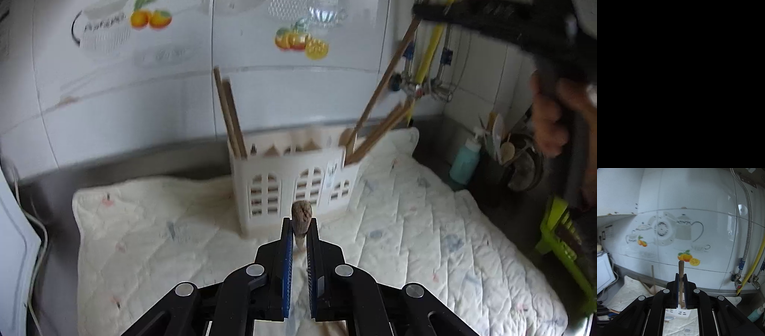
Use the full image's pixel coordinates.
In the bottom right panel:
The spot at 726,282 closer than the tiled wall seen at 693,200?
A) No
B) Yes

A

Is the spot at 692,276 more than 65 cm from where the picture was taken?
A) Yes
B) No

B

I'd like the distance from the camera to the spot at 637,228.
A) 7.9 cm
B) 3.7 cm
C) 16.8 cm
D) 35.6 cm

D

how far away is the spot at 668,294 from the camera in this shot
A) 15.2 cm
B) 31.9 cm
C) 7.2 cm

C

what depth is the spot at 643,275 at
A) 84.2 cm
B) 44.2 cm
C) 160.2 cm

B

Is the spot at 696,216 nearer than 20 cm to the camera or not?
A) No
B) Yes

A

